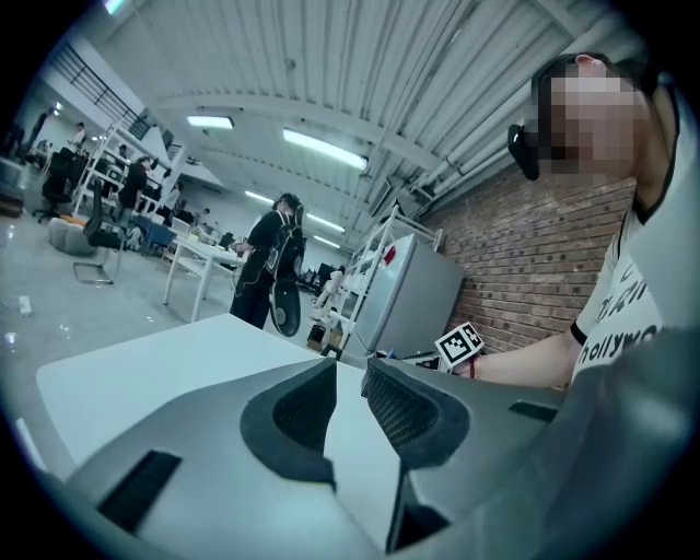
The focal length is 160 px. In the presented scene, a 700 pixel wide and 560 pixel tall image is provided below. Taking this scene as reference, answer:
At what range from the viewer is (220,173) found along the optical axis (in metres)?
3.464

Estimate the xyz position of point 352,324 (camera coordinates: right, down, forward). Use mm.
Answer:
(7, 451, 1539)

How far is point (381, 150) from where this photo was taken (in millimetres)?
1995

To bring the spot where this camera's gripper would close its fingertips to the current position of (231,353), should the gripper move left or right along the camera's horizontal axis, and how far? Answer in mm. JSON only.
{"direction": "left", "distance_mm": 327}

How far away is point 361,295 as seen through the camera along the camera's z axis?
1568 millimetres

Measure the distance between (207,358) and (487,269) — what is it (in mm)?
1564

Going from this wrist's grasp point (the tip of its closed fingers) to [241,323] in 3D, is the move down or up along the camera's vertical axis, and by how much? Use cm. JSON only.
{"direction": "down", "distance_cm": 11.6}

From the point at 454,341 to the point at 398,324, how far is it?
31.57 inches

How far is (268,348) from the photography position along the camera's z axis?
477 mm

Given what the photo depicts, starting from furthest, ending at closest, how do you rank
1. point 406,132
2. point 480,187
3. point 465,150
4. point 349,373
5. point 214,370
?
1. point 406,132
2. point 480,187
3. point 465,150
4. point 349,373
5. point 214,370

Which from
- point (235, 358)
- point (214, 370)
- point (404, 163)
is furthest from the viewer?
point (404, 163)

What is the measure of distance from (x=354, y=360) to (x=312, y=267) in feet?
12.951

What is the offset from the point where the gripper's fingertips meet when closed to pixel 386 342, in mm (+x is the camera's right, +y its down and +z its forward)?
(227, 393, 952)

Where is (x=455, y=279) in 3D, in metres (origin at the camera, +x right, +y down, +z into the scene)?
(0.803, 0.018, 1.159)

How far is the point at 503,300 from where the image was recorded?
0.826 m

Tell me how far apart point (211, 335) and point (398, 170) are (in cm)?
286.2

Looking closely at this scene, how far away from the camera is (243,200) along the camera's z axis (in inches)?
147.29

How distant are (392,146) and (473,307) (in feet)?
6.399

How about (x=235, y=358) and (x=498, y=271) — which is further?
(x=498, y=271)

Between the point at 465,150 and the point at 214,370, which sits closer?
the point at 214,370

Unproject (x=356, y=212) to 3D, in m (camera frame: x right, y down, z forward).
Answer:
(0.101, -1.627, 3.992)

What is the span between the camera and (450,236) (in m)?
1.663

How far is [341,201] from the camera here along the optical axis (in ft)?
12.217

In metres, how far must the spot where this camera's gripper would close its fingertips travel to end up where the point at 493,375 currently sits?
0.336

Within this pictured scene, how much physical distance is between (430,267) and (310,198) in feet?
12.876

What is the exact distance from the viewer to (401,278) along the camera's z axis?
109.0 cm

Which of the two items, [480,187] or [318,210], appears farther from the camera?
[318,210]
